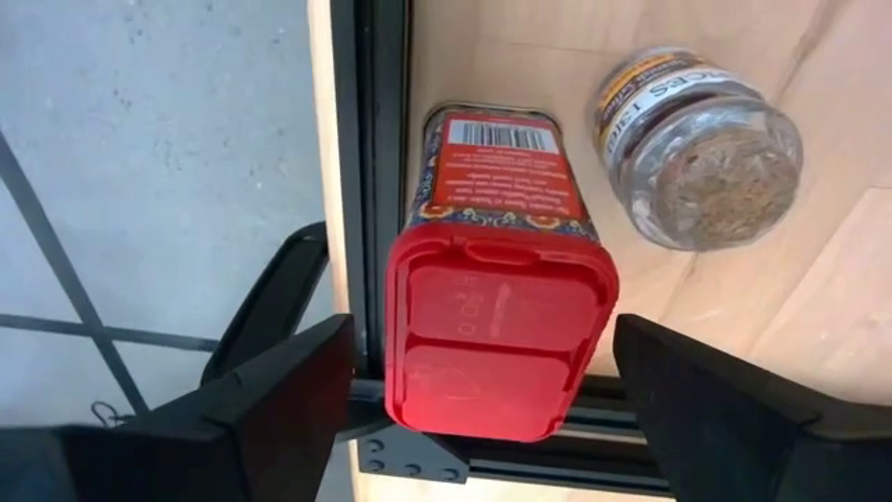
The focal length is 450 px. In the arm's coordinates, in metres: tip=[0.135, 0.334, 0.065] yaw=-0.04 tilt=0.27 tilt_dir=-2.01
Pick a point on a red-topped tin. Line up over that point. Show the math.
Red-topped tin: pixel (498, 280)
Spot straight below the gripper: (491, 333)
Offset right in the image: about 0.000 m
Offset up in the image: about 0.026 m
Image right, in the arm's axes = (cos(yaw), sin(yaw)) = (cos(-0.04), sin(-0.04)) = (0.999, -0.040)
Image up, in the arm's axes = (-sin(yaw), cos(yaw)) = (0.040, 0.999)
Move = offset right * image right + offset up * image up = 0.000 * (0.999, -0.040) + 0.026 * (0.040, 0.999) = (0.001, 0.026) m
Target = tip + move = (0.135, 0.334) + (0.001, 0.026) = (0.136, 0.360) m
Distance to move = sqrt(0.001^2 + 0.026^2) = 0.026 m
Lined up before moving (within 0.02 m)? 0.026 >= 0.02, so no
